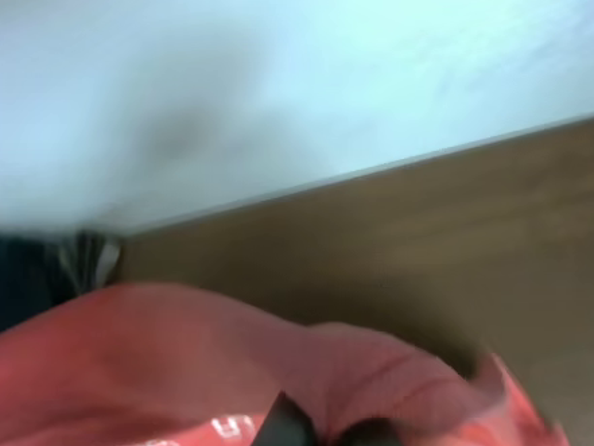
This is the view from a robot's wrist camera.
[request] depth from camera for the point at column 235, row 35
(in cm) Round it. Format: JSON
[reply] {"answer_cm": 41}
[request] How far is the point at column 297, row 411 from me, looking through this camera? (in cm) Round it. Format: JSON
[reply] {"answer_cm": 7}
[request] Which is nearer in depth, the point at column 94, row 248 or the point at column 367, row 439? Format: JSON
[reply] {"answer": "point at column 367, row 439"}
[request] I'm trying to tell which is farther from the camera, the point at column 140, row 268 or the point at column 431, row 162. Format: JSON
[reply] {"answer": "point at column 140, row 268"}
[request] What's the depth of the point at column 86, row 162 in this frame? (in cm) Round it. Format: JSON
[reply] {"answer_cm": 55}
[request] how far away is the point at column 235, row 35 from the point at column 140, row 268
(in cm) Round it. Format: JSON
[reply] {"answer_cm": 41}
